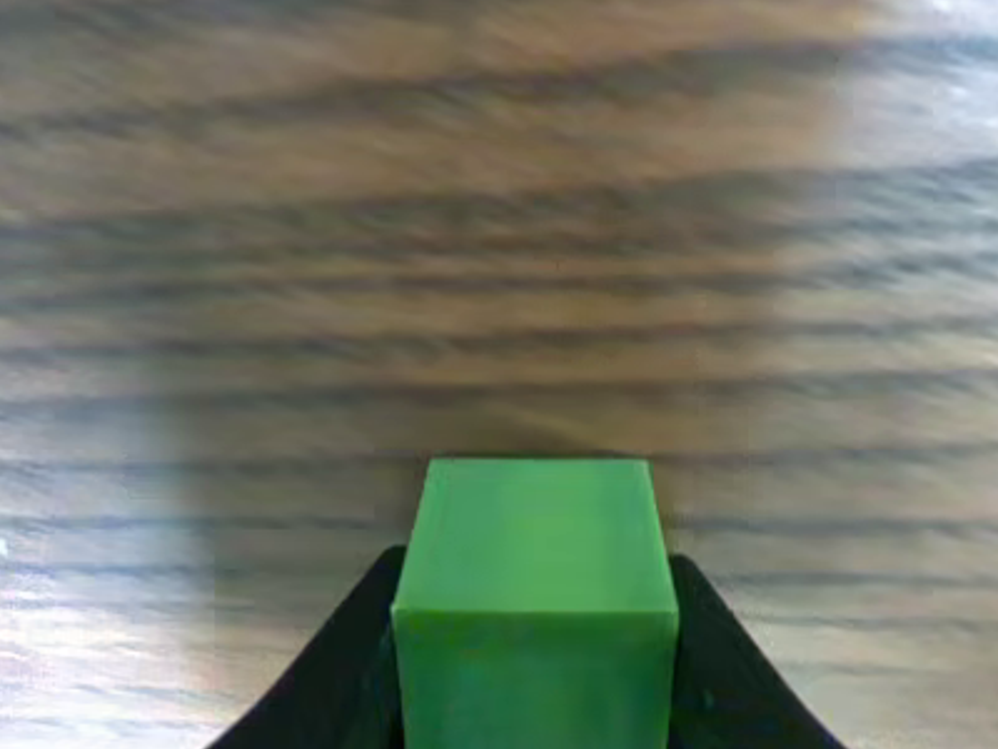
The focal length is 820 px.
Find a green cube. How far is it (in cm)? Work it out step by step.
Location: (537, 605)
Edge pixels: (395, 624), (677, 624)
Apparent size = 677 - 395 = 282 px
Physical size ~ 2.6 cm
Depth = focal length * physical size / apparent size = 820 * 2.6 / 282 = 7.6 cm
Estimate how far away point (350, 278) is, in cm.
8.9
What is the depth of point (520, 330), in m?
0.091
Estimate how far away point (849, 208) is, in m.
0.084
